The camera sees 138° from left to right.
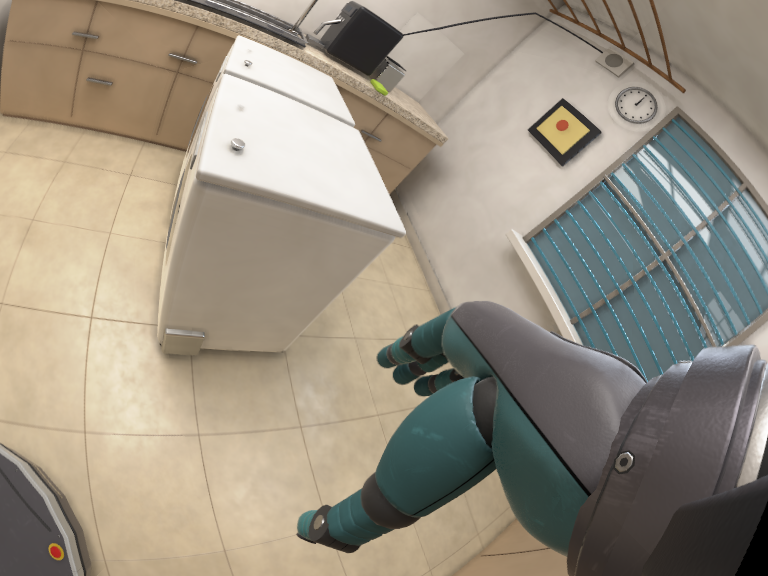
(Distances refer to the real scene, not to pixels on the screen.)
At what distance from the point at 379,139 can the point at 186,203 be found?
175.6 cm

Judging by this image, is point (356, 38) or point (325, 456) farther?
point (356, 38)

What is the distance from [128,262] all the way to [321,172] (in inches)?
40.73

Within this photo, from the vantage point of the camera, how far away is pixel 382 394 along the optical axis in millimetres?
1660

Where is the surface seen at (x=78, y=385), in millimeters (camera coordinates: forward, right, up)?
(720, -1089, -348)

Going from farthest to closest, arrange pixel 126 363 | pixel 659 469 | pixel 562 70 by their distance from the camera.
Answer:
pixel 562 70
pixel 126 363
pixel 659 469

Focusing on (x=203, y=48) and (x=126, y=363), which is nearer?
(x=126, y=363)

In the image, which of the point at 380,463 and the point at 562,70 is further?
the point at 562,70

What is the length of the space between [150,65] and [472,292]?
103.03 inches

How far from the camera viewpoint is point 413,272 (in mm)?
2595

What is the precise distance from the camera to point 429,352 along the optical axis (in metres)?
0.153

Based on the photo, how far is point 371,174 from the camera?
1010mm

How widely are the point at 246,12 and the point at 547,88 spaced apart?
87.41 inches

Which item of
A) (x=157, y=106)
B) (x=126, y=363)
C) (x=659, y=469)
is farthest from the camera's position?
(x=157, y=106)

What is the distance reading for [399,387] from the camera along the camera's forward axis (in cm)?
176.9

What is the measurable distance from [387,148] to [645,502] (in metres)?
2.428

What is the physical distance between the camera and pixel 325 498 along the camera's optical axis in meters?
1.117

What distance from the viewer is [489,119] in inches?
92.45

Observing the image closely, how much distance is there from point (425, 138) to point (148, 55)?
1972 millimetres

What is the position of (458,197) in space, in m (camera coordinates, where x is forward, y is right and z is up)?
(2.528, 0.621, 0.754)

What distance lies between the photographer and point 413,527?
1254mm

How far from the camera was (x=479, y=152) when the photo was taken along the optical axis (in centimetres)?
240.5

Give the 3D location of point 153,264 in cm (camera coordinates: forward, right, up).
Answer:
(118.7, -105.5, 10.8)
